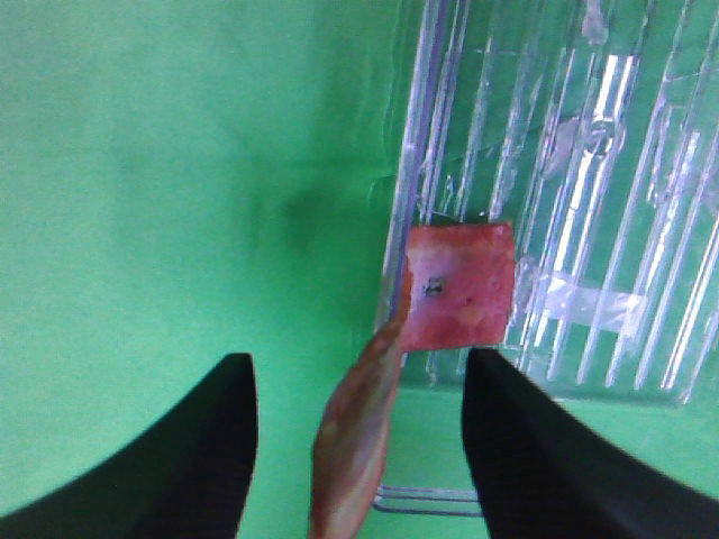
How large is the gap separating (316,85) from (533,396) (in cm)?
10.9

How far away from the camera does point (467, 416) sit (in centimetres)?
11.6

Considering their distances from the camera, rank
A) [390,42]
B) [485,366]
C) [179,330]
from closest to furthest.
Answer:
[485,366]
[390,42]
[179,330]

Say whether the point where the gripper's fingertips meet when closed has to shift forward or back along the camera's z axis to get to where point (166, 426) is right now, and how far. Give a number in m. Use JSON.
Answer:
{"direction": "back", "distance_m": 0.034}

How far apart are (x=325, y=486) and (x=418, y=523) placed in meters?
0.140

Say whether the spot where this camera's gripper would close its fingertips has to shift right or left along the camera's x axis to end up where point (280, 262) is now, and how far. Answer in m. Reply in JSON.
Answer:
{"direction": "left", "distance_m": 0.025}

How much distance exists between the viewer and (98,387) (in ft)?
0.623

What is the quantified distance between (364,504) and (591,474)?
0.058 meters

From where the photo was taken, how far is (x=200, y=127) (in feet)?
0.544

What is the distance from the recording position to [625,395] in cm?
20.5

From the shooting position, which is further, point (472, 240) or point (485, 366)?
point (472, 240)

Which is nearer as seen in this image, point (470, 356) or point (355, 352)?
point (470, 356)

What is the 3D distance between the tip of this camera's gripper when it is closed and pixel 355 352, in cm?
7.2

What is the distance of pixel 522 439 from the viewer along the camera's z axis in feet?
0.281

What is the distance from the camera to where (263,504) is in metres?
0.210

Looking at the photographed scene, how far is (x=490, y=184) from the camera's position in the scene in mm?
176

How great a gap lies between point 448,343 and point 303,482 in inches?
3.08

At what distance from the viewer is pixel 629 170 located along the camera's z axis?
178 mm

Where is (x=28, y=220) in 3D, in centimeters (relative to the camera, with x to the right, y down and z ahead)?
(-10.0, -0.7, 17.1)

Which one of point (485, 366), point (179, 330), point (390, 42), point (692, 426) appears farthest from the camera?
point (692, 426)

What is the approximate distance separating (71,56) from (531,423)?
0.152m

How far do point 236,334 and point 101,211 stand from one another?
5.7 cm

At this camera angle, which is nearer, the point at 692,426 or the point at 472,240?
the point at 472,240

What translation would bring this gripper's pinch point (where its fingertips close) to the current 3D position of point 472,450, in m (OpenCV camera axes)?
(0.023, 0.010, -0.008)

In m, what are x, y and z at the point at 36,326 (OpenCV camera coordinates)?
(-0.104, 0.026, 0.181)

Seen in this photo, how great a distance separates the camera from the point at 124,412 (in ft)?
0.635

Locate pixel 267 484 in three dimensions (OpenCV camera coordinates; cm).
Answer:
(-3.3, 8.9, 20.7)
